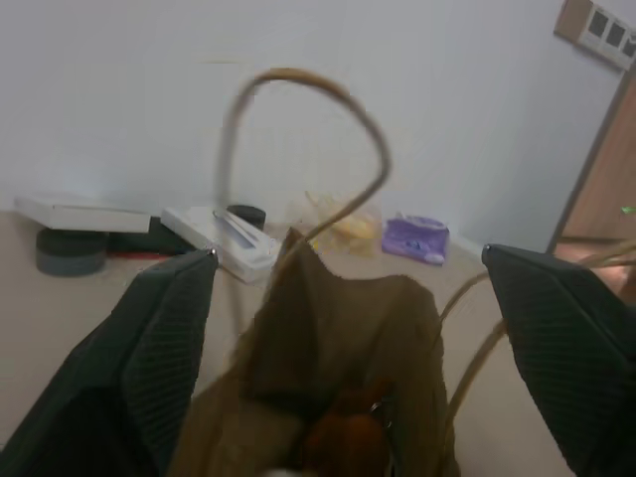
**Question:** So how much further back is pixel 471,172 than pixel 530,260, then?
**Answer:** That's about 30.8 inches.

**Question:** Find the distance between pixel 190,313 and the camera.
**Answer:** Close to 3.2 inches.

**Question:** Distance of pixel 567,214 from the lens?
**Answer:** It's about 44.6 inches away.

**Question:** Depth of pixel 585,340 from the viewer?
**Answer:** It's 2.6 inches away.

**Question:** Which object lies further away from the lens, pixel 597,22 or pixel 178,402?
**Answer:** Probably pixel 597,22.

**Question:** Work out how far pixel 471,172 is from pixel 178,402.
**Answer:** Around 35.1 inches, point to point.

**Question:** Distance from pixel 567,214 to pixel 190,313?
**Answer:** Roughly 51.2 inches in a straight line.

